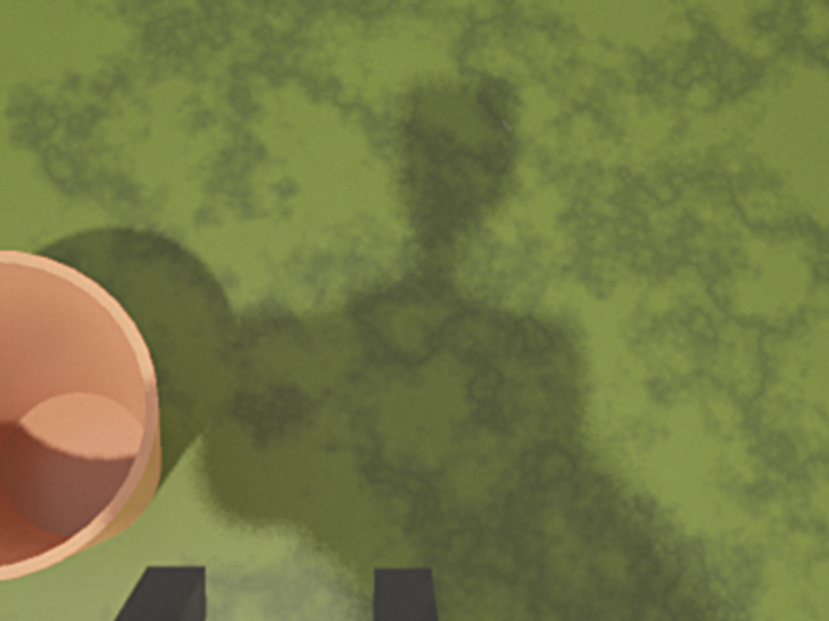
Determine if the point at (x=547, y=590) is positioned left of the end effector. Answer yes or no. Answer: No.
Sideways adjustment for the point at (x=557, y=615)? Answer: 3.2 inches right.
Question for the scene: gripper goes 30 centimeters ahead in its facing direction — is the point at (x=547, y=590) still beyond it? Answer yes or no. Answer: No.
